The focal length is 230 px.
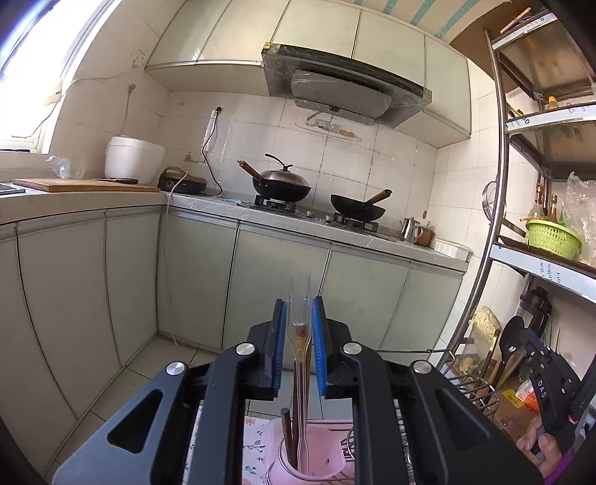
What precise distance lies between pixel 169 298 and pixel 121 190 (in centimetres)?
59.4

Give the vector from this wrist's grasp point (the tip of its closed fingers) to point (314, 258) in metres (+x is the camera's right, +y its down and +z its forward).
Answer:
(0.068, 0.020, 0.836)

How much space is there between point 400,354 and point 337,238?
0.763 m

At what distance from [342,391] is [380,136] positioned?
65.39 inches

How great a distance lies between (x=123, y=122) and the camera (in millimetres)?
938

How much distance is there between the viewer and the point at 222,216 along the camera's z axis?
3.013ft

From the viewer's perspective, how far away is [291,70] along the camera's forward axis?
3.344 feet

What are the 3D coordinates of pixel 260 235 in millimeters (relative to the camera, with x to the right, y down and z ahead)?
(-156, -42, 941)

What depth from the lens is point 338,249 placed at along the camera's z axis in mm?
960

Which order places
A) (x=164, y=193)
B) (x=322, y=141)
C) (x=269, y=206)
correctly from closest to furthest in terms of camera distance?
1. (x=164, y=193)
2. (x=269, y=206)
3. (x=322, y=141)

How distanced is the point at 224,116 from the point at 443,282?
1694 mm

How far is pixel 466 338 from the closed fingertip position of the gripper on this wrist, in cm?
71.8

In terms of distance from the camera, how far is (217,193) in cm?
143.8

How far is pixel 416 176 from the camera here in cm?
145.3

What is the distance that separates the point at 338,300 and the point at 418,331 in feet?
1.678

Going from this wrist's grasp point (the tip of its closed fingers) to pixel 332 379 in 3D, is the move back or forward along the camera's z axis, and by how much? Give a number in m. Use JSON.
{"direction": "back", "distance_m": 0.064}

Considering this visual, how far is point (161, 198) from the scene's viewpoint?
2.808 feet

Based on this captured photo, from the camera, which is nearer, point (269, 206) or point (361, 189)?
point (269, 206)

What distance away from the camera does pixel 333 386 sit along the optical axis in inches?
2.52

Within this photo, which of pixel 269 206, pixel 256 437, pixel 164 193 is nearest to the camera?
pixel 256 437

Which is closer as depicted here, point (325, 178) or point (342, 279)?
point (342, 279)

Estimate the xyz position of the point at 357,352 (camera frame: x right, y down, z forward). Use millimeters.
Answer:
(21, 39, 75)

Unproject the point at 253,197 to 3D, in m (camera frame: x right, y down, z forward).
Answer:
(-0.289, -0.315, 1.455)

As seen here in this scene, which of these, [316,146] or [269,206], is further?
[316,146]

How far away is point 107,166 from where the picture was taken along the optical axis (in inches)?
31.69

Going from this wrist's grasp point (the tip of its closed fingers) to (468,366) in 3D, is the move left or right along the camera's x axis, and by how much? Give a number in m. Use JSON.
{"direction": "right", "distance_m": 0.498}

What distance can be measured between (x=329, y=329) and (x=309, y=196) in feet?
4.673
